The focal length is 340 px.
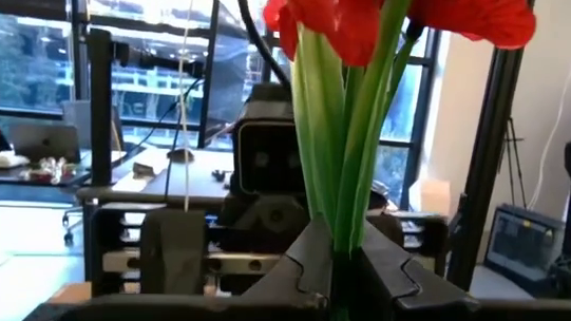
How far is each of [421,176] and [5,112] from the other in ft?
12.167

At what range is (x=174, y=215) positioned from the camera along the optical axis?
157mm

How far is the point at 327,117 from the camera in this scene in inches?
3.60

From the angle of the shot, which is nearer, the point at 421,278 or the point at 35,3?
the point at 421,278

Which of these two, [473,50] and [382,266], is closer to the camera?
[382,266]

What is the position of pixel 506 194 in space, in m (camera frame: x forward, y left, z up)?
(3.180, -2.155, -0.335)

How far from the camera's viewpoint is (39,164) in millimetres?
1794

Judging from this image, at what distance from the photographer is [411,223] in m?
0.169

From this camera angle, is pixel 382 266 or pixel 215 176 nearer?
pixel 382 266

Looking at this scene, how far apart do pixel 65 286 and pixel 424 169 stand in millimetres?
3116

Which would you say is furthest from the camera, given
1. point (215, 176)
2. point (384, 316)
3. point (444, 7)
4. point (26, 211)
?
point (26, 211)

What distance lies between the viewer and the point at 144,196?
34.78 inches

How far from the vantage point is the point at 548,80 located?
2.848 metres

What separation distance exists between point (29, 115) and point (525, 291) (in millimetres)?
4198

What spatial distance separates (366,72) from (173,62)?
43.54 inches

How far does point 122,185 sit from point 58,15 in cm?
271.4

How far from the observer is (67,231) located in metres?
2.732

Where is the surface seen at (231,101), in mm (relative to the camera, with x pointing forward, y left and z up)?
(1052, 162, 177)

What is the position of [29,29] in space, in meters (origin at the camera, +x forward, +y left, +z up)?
(2.886, 2.059, 1.057)

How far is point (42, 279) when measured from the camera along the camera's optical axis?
6.992ft

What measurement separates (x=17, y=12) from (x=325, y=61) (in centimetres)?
367.2

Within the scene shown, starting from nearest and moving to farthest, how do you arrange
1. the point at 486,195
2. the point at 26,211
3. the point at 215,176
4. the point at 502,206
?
the point at 486,195 → the point at 215,176 → the point at 502,206 → the point at 26,211

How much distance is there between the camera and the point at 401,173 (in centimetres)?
347.8
